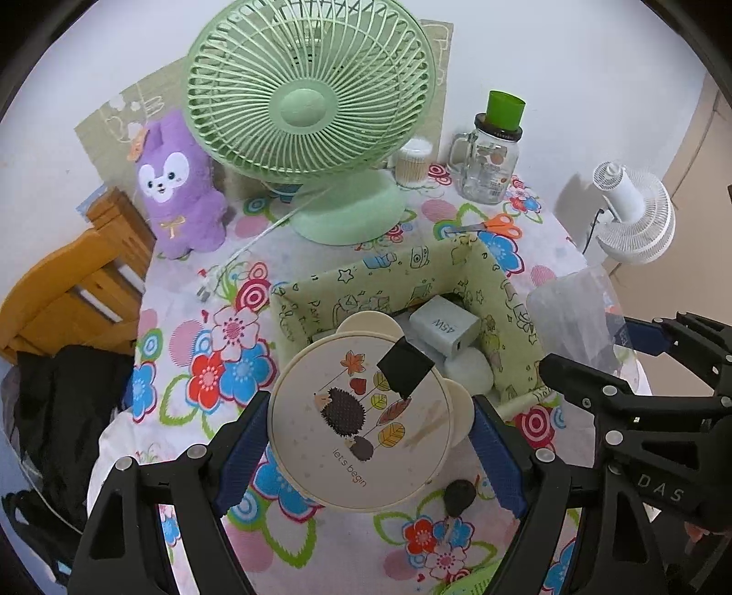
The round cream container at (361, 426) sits 10.1 cm from the camera.
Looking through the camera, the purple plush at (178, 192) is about 28.5 cm away.
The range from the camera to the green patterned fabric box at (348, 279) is 23.2 cm.
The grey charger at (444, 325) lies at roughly 25.8 cm from the camera.
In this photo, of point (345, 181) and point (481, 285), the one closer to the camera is point (481, 285).
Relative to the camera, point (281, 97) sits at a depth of 15.0 cm.
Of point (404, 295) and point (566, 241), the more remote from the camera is point (566, 241).
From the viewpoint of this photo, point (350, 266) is 22.9 cm away.
